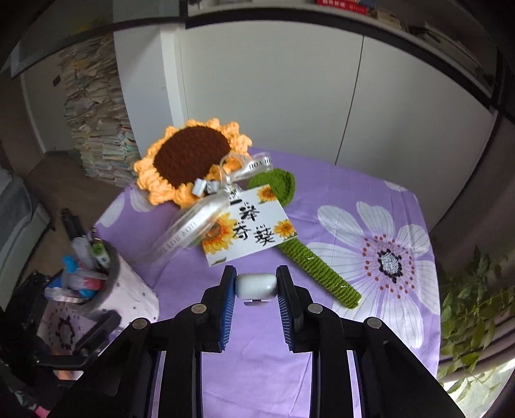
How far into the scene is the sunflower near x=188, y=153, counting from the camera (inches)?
10.5
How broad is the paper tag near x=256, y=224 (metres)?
0.102
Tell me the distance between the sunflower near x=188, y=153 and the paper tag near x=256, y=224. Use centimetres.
14.6
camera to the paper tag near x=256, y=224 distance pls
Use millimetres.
237
